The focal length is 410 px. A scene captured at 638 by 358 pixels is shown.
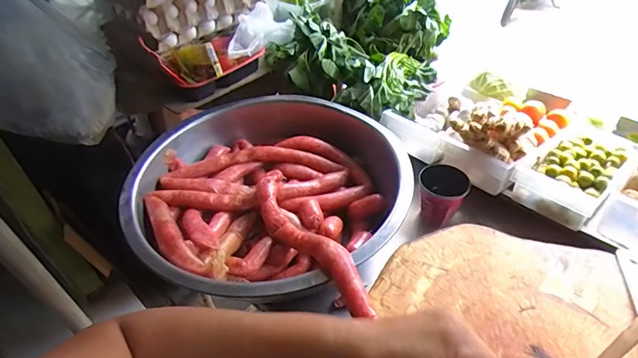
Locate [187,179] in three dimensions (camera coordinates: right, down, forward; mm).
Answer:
(-228, 1, 710)

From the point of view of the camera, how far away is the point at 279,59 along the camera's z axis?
883mm

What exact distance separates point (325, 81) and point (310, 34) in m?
0.103

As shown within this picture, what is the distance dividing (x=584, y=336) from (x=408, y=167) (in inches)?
12.46

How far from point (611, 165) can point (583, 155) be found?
0.150 ft

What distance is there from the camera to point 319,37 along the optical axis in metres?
0.859

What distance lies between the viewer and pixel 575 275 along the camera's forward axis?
54.0cm

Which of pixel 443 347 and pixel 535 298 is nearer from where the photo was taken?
pixel 443 347

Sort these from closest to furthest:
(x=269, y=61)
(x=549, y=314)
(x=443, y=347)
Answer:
(x=443, y=347) → (x=549, y=314) → (x=269, y=61)

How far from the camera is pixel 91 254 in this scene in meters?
1.207

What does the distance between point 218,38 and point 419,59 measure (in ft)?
1.521

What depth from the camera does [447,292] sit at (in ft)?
1.739

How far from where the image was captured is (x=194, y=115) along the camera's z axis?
2.590 ft

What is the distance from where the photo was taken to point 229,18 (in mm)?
935

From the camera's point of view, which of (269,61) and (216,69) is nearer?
(216,69)

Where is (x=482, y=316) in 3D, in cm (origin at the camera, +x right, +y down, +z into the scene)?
(20.1, 16.9, 50.3)

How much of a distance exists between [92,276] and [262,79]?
3.170ft

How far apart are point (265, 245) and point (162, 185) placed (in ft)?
0.731

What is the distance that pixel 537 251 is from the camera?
0.569 m

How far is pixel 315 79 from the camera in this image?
2.895 ft

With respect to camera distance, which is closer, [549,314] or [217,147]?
[549,314]

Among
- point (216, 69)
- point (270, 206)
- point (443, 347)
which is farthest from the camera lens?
point (216, 69)

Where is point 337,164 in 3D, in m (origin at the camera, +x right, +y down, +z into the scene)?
(0.034, -0.028, 0.772)
